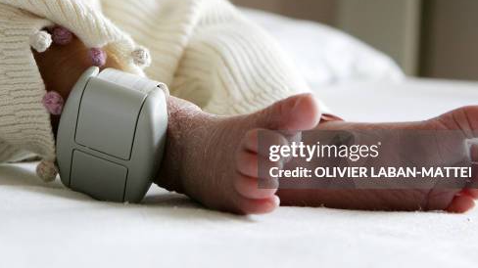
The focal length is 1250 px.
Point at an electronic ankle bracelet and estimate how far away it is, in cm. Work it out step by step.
Position in the image: (112, 135)
Endpoints: (100, 199), (123, 72)
Size in the image = √((123 - 100)² + (199 - 72)²) = 129 px
Actual size ≈ 3.7 cm
Depth = focal length × actual size / size in the image = 1250 × 3.7 / 129 = 35.9 cm
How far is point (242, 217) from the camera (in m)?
0.338
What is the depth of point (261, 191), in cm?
32.9
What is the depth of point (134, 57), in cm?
39.1
